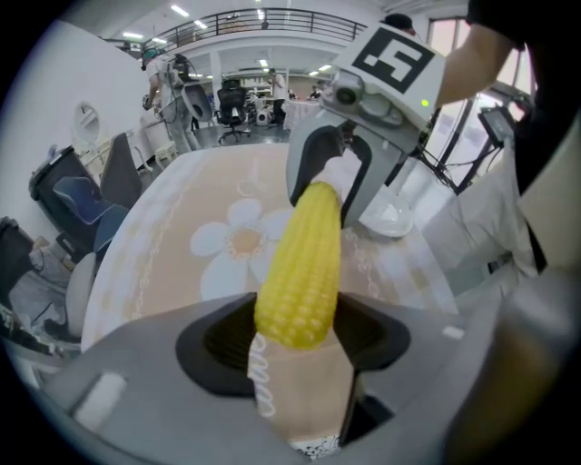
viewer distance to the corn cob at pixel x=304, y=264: 77 millimeters.
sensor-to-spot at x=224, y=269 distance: 159 millimeters.
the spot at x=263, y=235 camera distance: 195 millimeters.
